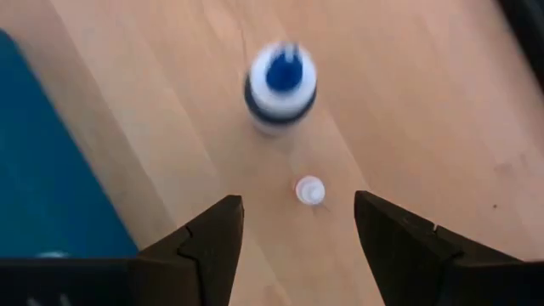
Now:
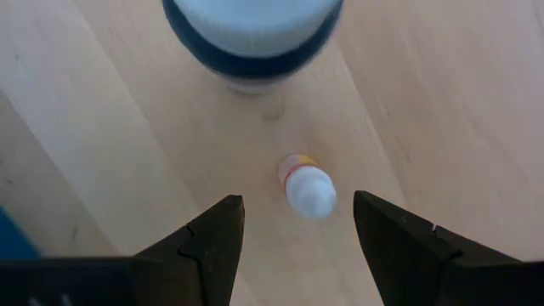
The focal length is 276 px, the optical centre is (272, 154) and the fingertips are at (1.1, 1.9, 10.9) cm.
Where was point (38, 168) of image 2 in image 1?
[141, 182]
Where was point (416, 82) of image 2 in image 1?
[378, 125]
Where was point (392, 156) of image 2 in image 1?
[367, 175]
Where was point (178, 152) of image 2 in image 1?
[226, 172]
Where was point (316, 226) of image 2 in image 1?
[320, 226]
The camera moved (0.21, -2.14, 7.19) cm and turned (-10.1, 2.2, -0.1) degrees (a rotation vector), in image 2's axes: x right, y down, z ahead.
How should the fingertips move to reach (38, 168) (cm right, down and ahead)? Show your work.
In image 1: (141, 182)
Lens distortion: small
Corrected for the turn = (141, 182) rotated by (10.1, -2.2, 0.1) degrees = (128, 133)
Disparity in x = 128 − 38 = 90 px
Pixels from centre = 128 − 272 = -144 px
Depth = (focal length × move right − pixels from centre × move ahead) ÷ disparity = (276 × 0.21 − (-144) × 7.19) ÷ 90 = (57.96 − (-1035.36)) ÷ 90 = 1093.32 ÷ 90 = 12.1 cm
Right of the camera ≈ -10.4 cm
Down from the camera ≈ 0.7 cm
Offset = (right, down, depth) − fingertips = (-10.4, 0.7, 12.1) − (1.1, 1.9, 10.9) = (-11.5, -1.2, 1.2) cm
Is that point where the fingertips would close? no
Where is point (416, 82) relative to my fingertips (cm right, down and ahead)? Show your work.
In image 1: (378, 125)
Lens distortion: small
Corrected for the turn = (378, 125) rotated by (10.1, -2.2, 0.1) degrees = (370, 75)
Disparity in x = 370 − 416 = -46 px
Pixels from centre = 370 − 272 = 98 px
Depth = (focal length × move right − pixels from centre × move ahead) ÷ disparity = (276 × 0.21 − 98 × 7.19) ÷ (-46) = (57.96 − 704.62) ÷ (-46) = -646.66 ÷ (-46) = 14.1 cm
Right of the camera = (x − centre x) × depth ÷ focal length = (416 − 272) × 14.1 ÷ 276 = 7.4 cm
Down from the camera = (y − centre y) × depth ÷ focal length = (82 − 154) × 14.1 ÷ 276 = -3.7 cm
Offset = (right, down, depth) − fingertips = (7.4, -3.7, 14.1) − (1.1, 1.9, 10.9) = (6.3, -5.6, 3.2) cm
Is that point where the fingertips would close? no
